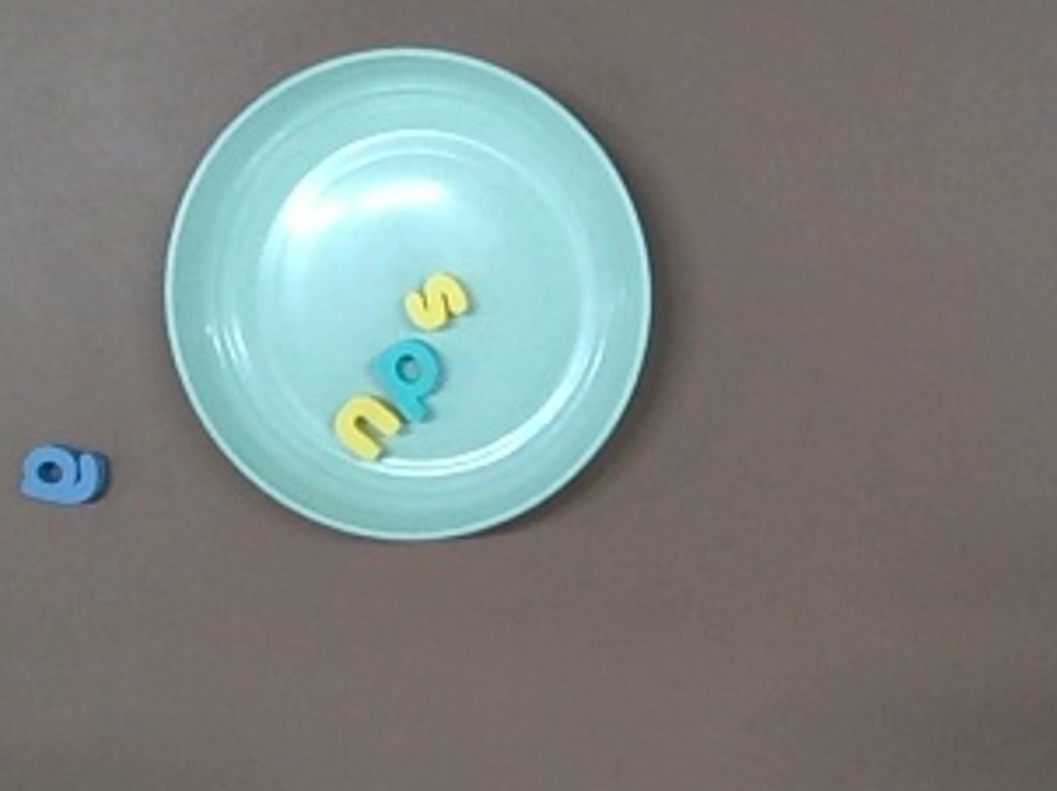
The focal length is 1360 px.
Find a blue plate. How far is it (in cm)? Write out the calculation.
Position in the image: (390, 173)
Edge pixels: (407, 50), (407, 537)
Apparent size = 537 - 50 = 487 px
Physical size ≈ 19.9 cm
Depth = focal length × physical size / apparent size = 1360 × 19.9 / 487 = 55.6 cm
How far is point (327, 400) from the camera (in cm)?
57.5
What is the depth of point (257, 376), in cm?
57.2
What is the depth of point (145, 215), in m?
0.580
